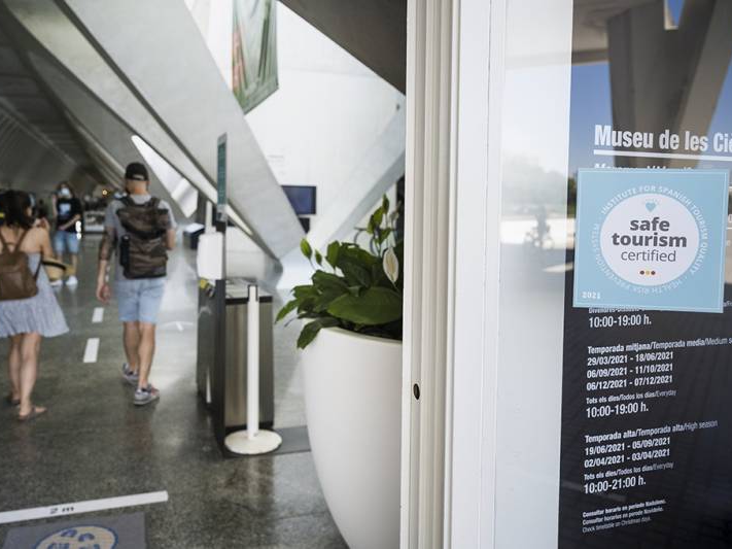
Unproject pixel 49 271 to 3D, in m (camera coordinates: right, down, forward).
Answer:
(-2.79, -0.03, 5.63)

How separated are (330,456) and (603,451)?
1.29m

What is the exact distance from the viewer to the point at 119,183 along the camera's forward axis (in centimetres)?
4302

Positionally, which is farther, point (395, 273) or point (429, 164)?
point (395, 273)

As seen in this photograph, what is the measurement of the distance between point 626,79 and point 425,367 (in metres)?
0.98

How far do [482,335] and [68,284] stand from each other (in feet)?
38.1

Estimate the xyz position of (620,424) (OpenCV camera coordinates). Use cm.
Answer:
(74, 43, 185)

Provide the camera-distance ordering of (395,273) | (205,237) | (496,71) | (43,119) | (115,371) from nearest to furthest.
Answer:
(496,71) → (395,273) → (205,237) → (115,371) → (43,119)

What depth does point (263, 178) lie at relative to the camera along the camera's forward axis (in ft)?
30.8

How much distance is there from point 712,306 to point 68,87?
14.2 meters

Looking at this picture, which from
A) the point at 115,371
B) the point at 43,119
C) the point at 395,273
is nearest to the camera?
the point at 395,273

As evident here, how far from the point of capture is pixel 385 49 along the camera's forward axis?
15.2ft

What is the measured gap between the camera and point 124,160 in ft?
61.6

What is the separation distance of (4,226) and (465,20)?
3972 mm

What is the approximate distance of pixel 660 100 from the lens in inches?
70.4

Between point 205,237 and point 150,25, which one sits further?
point 150,25

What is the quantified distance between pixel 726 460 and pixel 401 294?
51.0 inches

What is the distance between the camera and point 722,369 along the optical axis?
1931 mm

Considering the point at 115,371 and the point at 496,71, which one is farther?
the point at 115,371

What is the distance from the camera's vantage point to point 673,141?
1.81 metres

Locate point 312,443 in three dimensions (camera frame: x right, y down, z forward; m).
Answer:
(-0.25, 0.80, 3.02)

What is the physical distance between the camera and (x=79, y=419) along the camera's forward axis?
182 inches

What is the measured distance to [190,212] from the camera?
3305 centimetres
